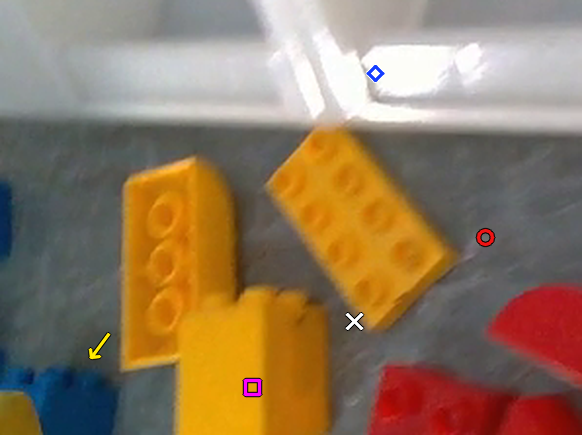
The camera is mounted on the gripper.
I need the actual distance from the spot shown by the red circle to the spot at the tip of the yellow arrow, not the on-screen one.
16.4 cm.
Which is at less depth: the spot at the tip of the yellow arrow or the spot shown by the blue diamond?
The spot shown by the blue diamond.
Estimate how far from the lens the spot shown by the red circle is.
21.9 cm.
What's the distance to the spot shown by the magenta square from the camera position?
22.0 cm.
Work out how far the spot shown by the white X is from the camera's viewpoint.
24.1 cm.
